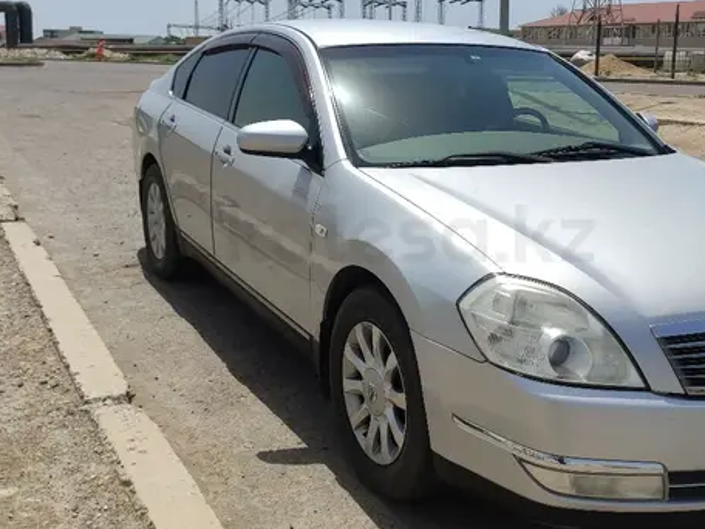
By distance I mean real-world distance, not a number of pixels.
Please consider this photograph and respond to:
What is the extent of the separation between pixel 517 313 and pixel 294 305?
1382 mm

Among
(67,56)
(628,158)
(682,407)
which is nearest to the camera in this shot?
(682,407)

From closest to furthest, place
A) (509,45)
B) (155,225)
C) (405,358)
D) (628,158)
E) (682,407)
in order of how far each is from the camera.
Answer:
(682,407) → (405,358) → (628,158) → (509,45) → (155,225)

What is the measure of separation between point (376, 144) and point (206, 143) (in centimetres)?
148

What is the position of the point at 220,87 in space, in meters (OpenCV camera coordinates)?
(-0.71, -0.95, 5.09)

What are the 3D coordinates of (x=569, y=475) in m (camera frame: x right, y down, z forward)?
(0.58, 0.57, 2.53)

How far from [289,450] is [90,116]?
1410 cm

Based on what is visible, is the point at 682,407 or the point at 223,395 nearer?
the point at 682,407

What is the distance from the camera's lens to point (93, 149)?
12.1 meters

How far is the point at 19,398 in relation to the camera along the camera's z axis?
407 cm

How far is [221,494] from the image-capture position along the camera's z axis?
3.32 metres

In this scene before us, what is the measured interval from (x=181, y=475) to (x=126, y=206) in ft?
17.6

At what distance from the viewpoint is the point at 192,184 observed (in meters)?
5.07

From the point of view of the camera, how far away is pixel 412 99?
3970 mm

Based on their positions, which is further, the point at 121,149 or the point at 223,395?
the point at 121,149

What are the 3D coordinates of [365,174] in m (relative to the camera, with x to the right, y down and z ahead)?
(0.05, -0.33, 3.45)

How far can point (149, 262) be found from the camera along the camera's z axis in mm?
6240

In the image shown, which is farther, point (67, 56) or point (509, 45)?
point (67, 56)

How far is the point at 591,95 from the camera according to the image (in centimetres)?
452

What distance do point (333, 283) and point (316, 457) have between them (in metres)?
0.69

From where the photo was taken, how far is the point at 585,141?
157 inches

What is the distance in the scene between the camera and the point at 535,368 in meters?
2.55

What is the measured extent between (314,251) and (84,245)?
3.84 metres
